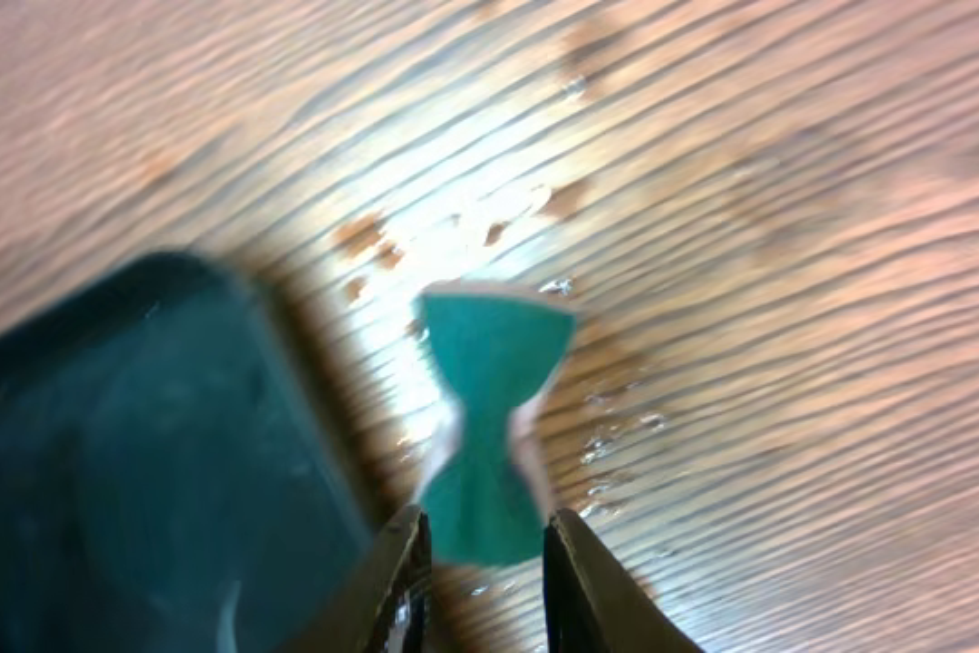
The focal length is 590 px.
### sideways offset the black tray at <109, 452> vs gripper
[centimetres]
14.6 cm to the left

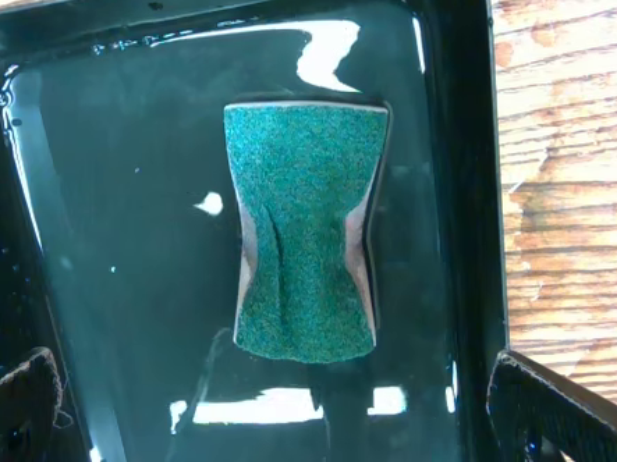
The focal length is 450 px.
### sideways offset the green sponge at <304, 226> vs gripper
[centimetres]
1.1 cm to the right

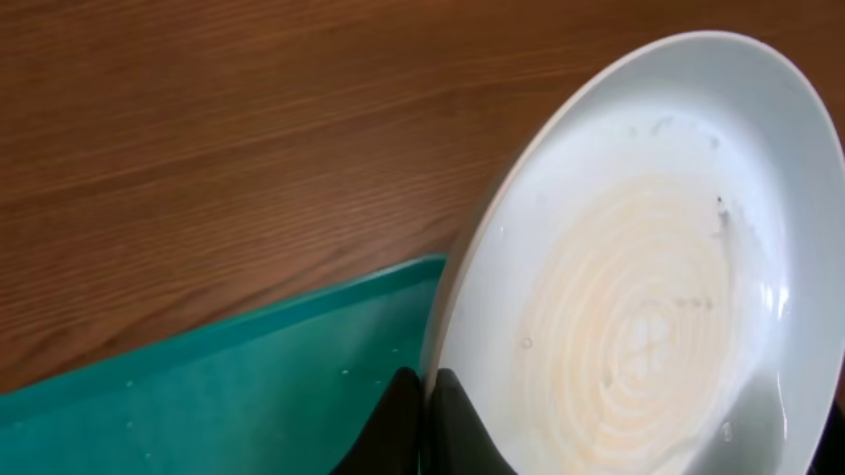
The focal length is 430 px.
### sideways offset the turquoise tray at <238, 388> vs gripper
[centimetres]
11.7 cm to the left

